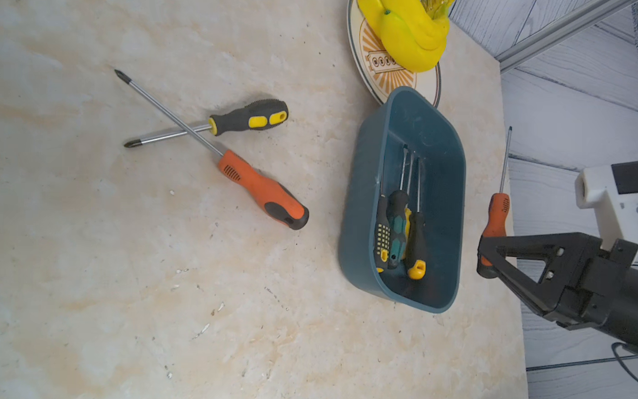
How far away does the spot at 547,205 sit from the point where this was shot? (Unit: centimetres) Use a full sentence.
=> The spot at 547,205 has a depth from the camera of 67.1 centimetres.
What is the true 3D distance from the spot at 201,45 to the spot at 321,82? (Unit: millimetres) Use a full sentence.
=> The vector from the spot at 201,45 to the spot at 321,82 has a length of 147 millimetres.
